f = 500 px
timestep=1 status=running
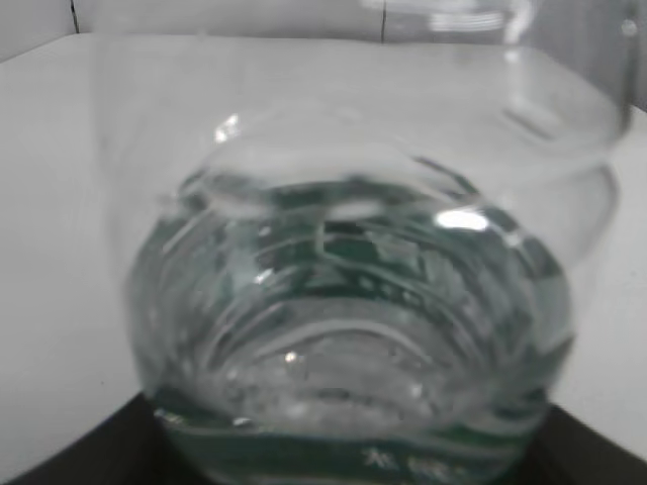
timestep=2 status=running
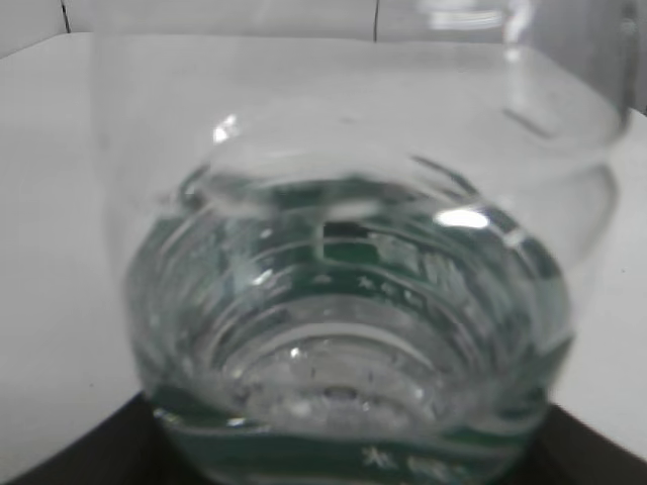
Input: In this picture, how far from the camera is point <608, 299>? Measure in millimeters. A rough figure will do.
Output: 210 mm.
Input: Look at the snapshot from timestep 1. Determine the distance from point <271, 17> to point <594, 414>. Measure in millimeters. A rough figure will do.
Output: 640 mm.
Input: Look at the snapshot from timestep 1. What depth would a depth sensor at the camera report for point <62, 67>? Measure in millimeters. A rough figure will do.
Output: 507 mm.
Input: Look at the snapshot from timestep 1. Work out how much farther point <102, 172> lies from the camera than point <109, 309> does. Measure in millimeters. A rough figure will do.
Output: 109 mm.
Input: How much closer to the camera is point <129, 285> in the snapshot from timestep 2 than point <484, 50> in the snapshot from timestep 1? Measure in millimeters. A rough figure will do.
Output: 458 mm.
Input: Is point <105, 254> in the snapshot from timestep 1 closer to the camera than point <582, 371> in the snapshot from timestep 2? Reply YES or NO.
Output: NO.
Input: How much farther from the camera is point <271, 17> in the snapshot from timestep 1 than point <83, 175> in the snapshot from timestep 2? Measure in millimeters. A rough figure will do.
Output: 381 mm.
